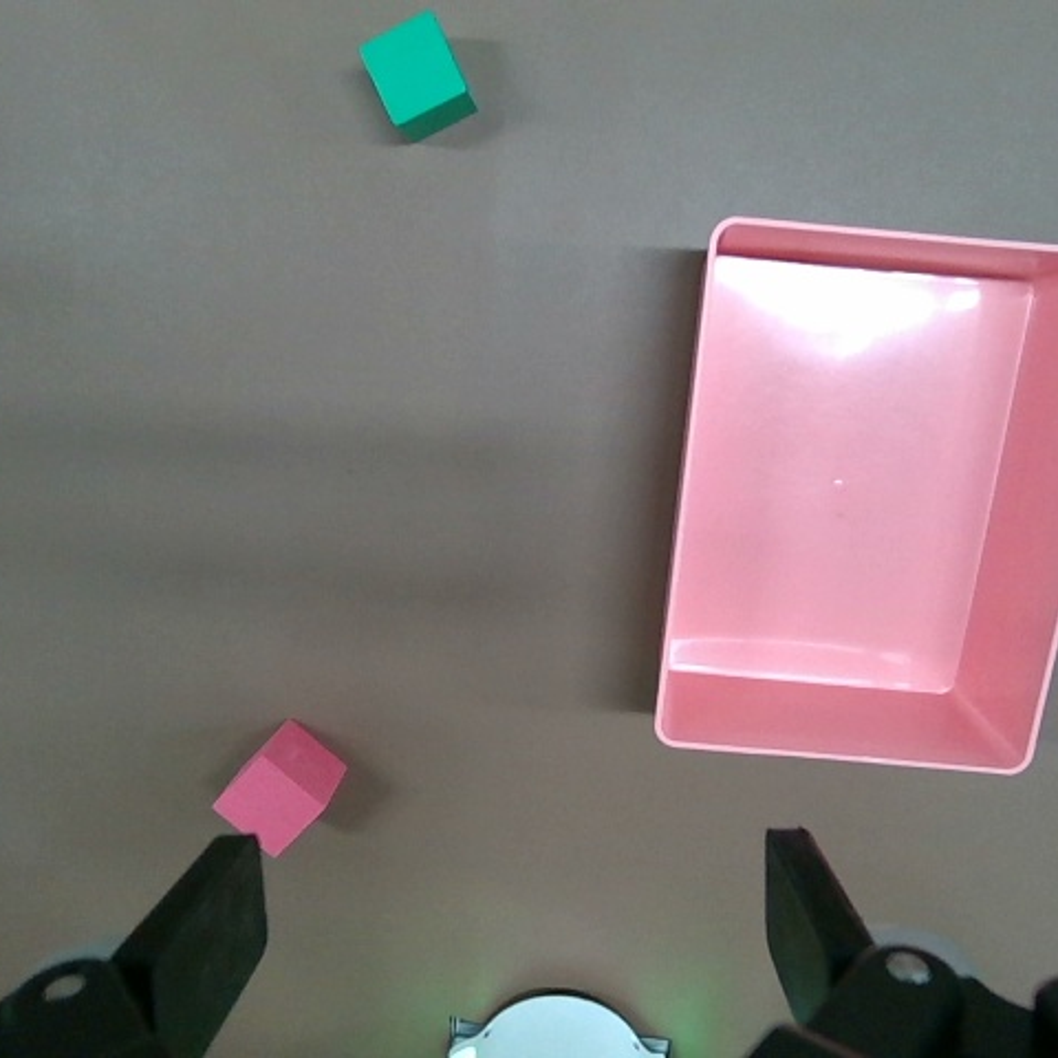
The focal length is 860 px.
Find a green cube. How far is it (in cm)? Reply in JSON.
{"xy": [415, 73], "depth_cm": 49.8}
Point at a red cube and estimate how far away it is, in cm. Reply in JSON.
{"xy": [283, 785], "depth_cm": 60.3}
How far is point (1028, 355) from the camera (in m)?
0.568
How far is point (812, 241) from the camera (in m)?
0.501
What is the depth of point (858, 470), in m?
0.597
